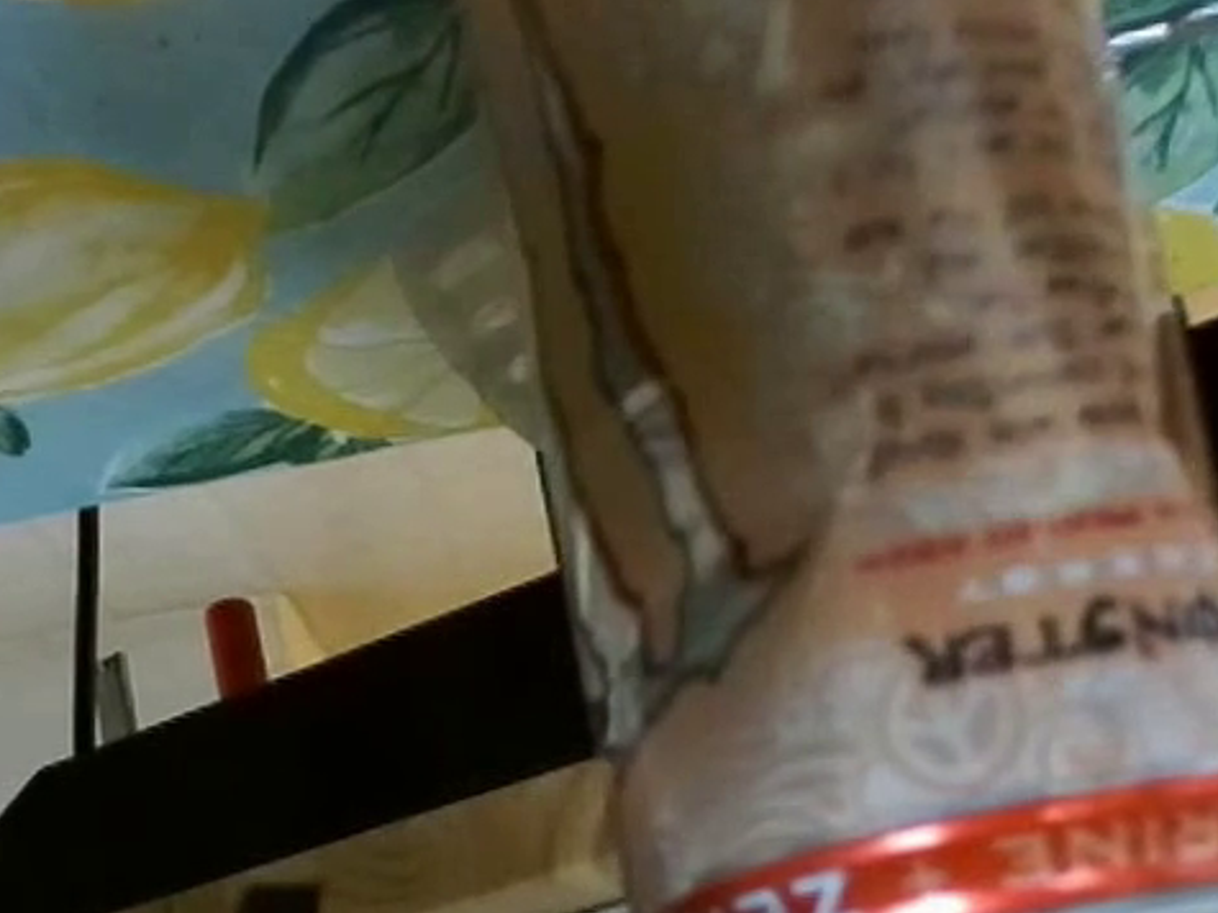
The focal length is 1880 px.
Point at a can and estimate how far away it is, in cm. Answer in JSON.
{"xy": [980, 796], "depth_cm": 12.2}
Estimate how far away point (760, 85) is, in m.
0.141
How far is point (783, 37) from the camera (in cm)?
14.1
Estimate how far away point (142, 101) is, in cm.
26.8
